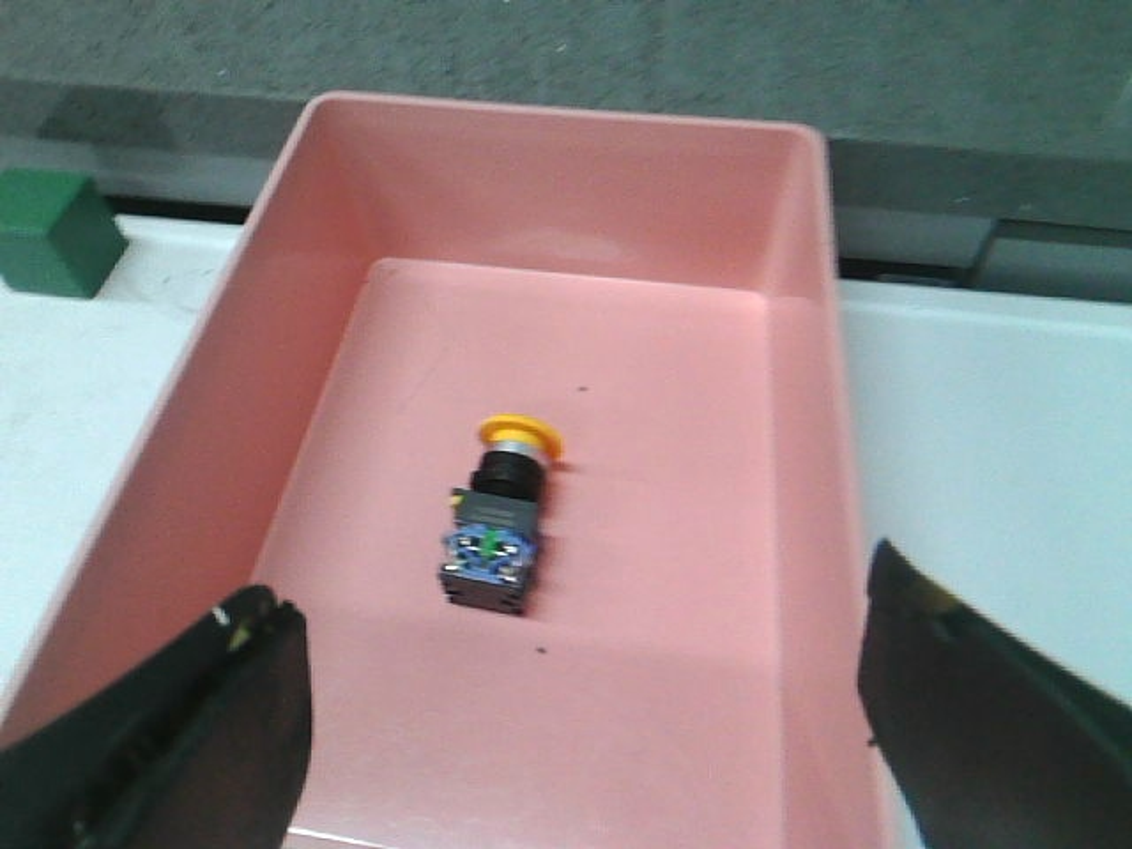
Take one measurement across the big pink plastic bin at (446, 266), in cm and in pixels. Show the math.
Physical span ≈ 23.6 cm
Edge pixels: (130, 471), (849, 471)
Span in the image = 849 - 130 = 719 px
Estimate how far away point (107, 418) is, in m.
0.426
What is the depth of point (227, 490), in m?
0.344
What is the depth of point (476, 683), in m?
0.338
